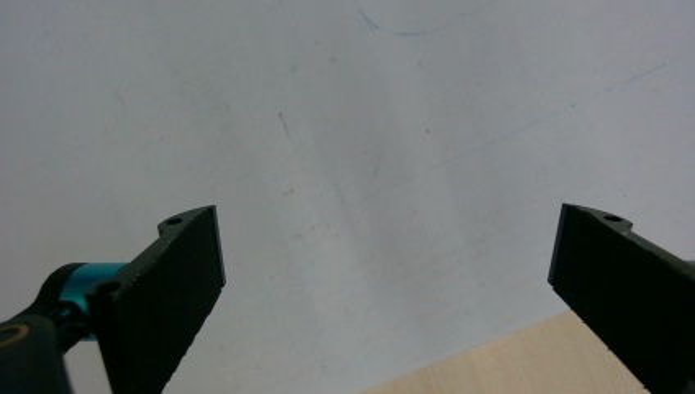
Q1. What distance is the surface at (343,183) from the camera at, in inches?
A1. It's roughly 8.4 inches from the lens.

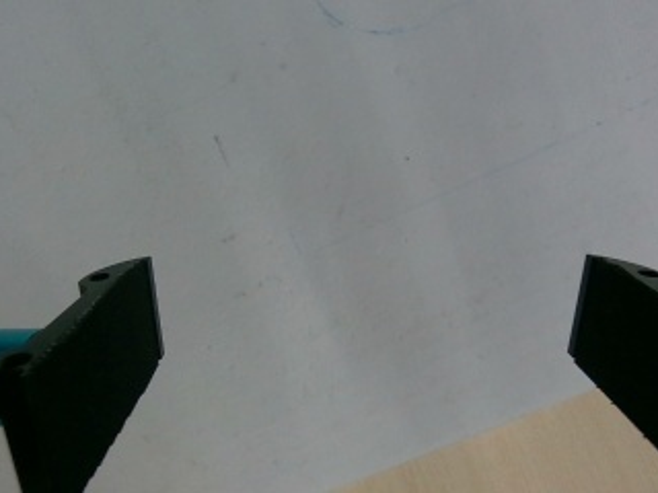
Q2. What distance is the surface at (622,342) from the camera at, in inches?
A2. It's roughly 3.4 inches from the lens.

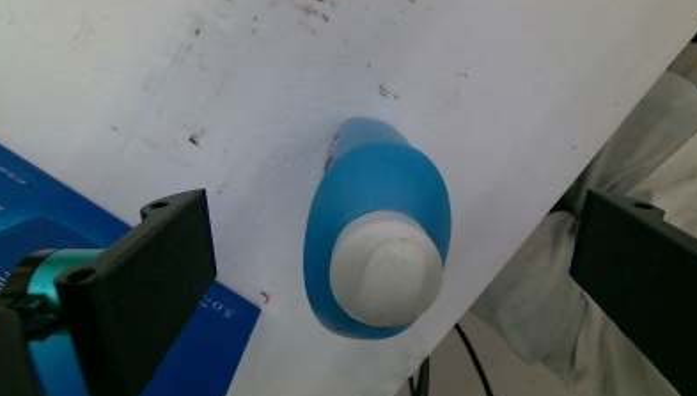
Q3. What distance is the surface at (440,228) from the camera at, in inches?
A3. It's roughly 5.1 inches from the lens.

